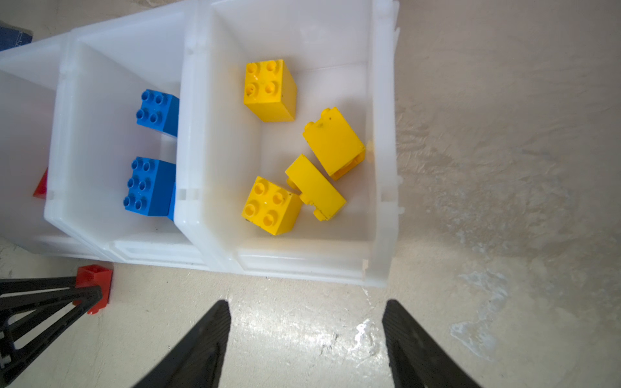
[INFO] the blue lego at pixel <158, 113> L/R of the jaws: left
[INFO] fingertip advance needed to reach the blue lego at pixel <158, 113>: 14 cm
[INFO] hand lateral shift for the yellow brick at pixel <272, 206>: 2 cm left
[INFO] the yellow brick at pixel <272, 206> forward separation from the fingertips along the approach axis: 8 cm
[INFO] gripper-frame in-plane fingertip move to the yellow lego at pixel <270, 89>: 3 cm left; 8 cm up
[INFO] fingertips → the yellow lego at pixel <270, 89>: 15 cm
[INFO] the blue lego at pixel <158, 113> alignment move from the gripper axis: 13 cm left; 6 cm up
